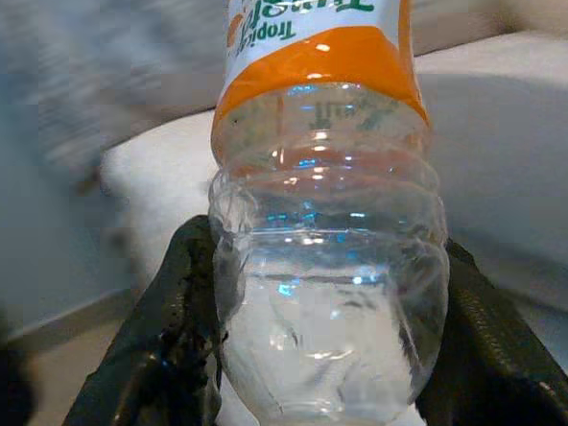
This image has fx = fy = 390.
The estimated distance from the spot at pixel 9,145 to the bottle seen at 322,223 is 97.0cm.
Relative to the camera, the bottle seen at 322,223 sits at a depth of 6.9cm.
From where the picture was taken, the spot at pixel 416,366 is about 6.6cm away.
